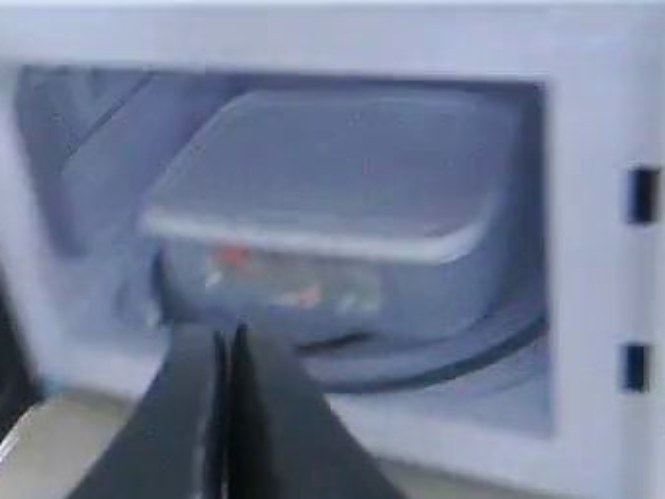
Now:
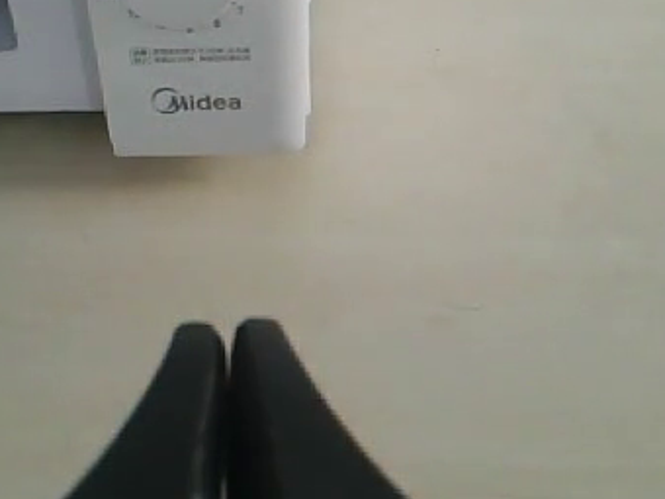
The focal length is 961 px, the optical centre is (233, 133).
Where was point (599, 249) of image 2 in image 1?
out of view
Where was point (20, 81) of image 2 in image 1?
[553, 467]
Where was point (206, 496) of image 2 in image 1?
on the gripper
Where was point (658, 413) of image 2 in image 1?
out of view
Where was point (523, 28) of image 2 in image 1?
out of view
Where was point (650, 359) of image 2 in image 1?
out of view
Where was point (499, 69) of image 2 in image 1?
out of view
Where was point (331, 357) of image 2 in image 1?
out of view
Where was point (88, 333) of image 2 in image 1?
out of view
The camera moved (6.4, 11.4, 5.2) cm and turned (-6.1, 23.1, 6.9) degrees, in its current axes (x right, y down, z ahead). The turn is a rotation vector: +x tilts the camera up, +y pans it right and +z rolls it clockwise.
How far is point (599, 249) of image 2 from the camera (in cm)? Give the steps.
Same point in image 1: out of view, so can't triangulate
Depth ≈ 37.1 cm
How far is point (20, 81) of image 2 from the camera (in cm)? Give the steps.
Same point in image 1: (553, 467)
Lens distortion: small
Without the rotation = (553, 467) rotated by (6.1, -23.1, -6.9) degrees = (180, 326)
Disparity in y = 326 − 81 = 245 px
Pixels from centre = 326 − 133 = 193 px
Depth = (focal length × move down − pixels from centre × move ahead) ÷ disparity = (961 × 11.4 − 193 × 5.2) ÷ 245 = (10955.4 − 1003.6) ÷ 245 = 9951.8 ÷ 245 = 40.6 cm
